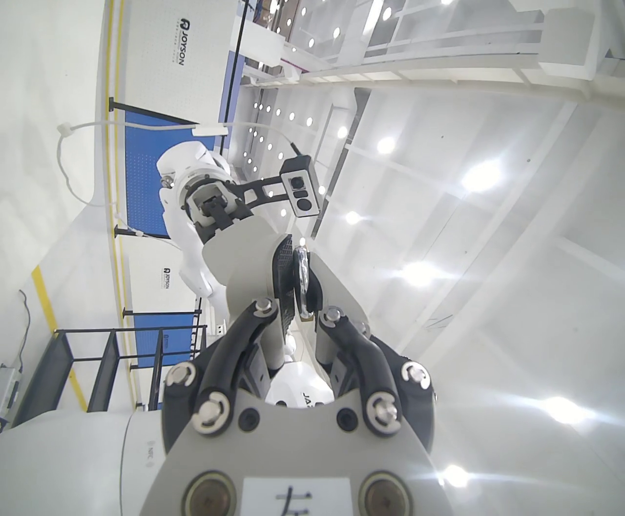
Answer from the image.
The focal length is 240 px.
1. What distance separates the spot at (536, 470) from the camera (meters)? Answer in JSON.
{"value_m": 2.381}
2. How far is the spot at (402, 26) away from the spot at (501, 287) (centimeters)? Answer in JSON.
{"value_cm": 466.6}
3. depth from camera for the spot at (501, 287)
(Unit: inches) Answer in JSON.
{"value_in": 128.9}
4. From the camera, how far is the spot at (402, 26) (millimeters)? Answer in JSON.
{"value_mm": 3816}
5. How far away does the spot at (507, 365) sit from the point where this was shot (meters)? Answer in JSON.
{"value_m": 3.024}
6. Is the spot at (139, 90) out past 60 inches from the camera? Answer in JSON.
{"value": true}
